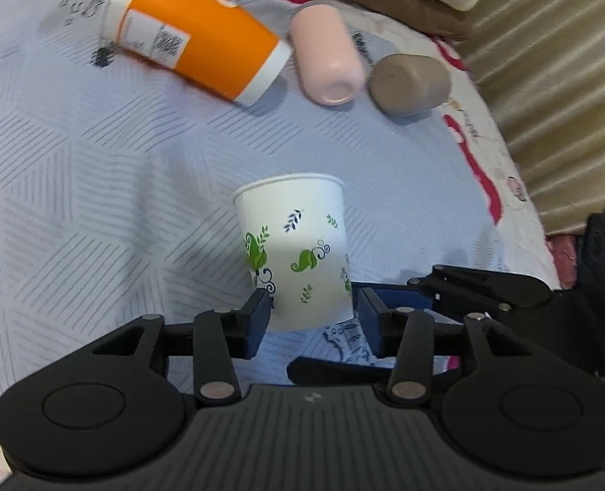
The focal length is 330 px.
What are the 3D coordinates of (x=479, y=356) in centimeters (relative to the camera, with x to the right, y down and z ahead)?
(4.4, 2.9, 7.1)

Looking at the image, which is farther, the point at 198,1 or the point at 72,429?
the point at 198,1

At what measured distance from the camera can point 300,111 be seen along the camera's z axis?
278 mm

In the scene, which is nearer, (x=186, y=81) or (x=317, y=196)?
(x=317, y=196)

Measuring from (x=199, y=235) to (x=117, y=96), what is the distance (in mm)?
119

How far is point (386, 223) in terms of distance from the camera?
0.975 ft

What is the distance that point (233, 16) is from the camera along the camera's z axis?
0.595 ft

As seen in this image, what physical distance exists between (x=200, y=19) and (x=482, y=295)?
251 mm

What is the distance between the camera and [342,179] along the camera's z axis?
0.28 meters

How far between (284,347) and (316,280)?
7.4 centimetres

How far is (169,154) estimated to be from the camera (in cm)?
19.7

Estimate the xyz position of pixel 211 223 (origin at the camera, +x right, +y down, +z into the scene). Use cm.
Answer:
(-5.8, -1.4, 20.3)

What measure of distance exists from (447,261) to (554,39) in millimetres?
1062

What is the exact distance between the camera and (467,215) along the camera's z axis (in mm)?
394

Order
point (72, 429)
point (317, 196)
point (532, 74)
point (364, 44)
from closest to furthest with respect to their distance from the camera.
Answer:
point (72, 429) → point (317, 196) → point (364, 44) → point (532, 74)

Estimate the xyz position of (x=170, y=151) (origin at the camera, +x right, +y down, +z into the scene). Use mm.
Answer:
(-88, -61, 199)

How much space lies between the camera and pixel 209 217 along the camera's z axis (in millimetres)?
203

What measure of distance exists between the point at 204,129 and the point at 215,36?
6.9cm

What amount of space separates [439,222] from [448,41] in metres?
0.68

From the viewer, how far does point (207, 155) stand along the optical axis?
0.21 m

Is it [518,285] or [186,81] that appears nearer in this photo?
[518,285]

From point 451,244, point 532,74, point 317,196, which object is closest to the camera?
point 317,196

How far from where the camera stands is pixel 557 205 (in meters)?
0.77
